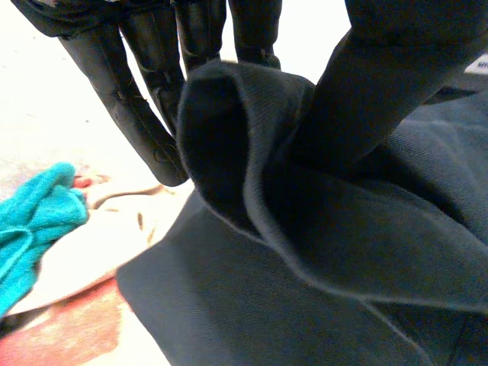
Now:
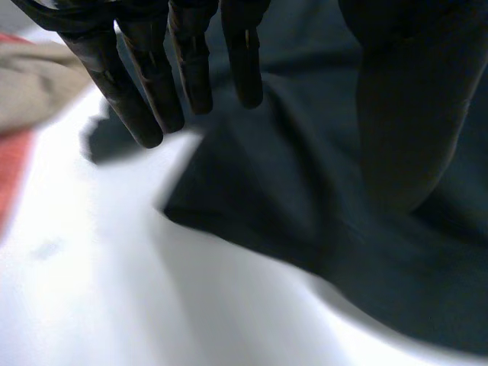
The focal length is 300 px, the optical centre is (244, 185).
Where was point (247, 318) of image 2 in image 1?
out of view
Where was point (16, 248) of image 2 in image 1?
out of view
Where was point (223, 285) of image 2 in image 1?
out of view
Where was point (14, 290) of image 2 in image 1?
out of view
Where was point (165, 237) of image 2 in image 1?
out of view
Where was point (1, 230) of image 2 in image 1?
out of view
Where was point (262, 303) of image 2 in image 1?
out of view
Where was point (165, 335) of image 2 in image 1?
out of view
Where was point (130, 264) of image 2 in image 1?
out of view
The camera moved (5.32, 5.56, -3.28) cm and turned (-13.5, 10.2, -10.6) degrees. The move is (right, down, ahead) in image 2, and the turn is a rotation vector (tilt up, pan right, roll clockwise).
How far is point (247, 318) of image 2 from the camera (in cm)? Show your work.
In image 1: out of view, so can't triangulate
Depth by eye ≈ 21.1 cm
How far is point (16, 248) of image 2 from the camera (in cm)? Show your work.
In image 1: out of view, so can't triangulate
Depth by eye ≈ 25.9 cm
